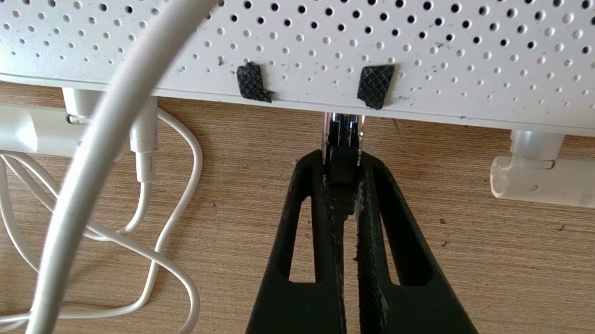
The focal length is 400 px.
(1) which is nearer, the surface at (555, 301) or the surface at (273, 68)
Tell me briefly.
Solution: Should be the surface at (273, 68).
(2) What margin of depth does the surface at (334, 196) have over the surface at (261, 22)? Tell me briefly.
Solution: About 0.024 m.
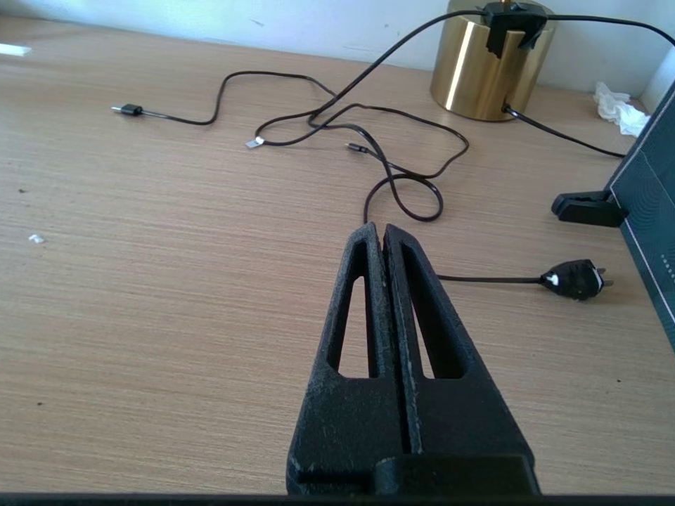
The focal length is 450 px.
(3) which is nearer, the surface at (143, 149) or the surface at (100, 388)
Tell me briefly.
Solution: Should be the surface at (100, 388).
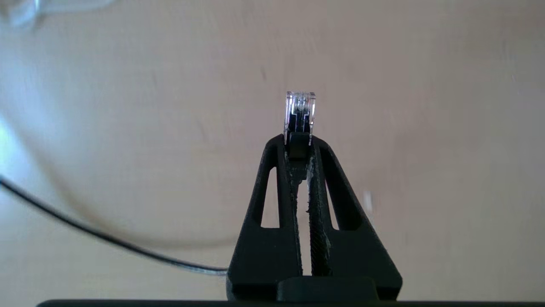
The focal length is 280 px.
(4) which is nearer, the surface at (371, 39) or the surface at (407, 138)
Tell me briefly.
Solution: Should be the surface at (371, 39).
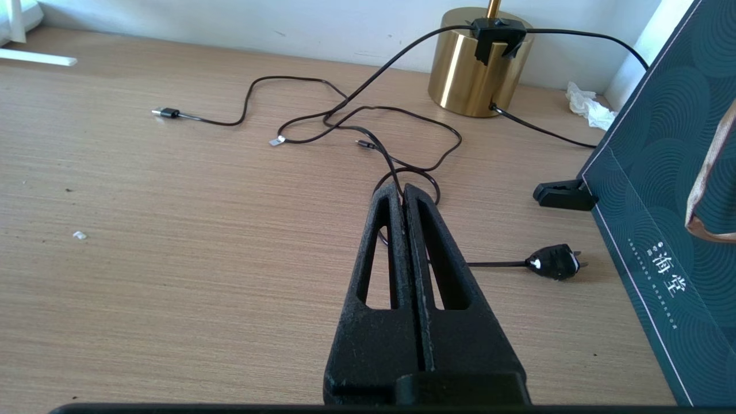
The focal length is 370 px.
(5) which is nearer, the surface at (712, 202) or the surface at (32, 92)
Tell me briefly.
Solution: Should be the surface at (712, 202).
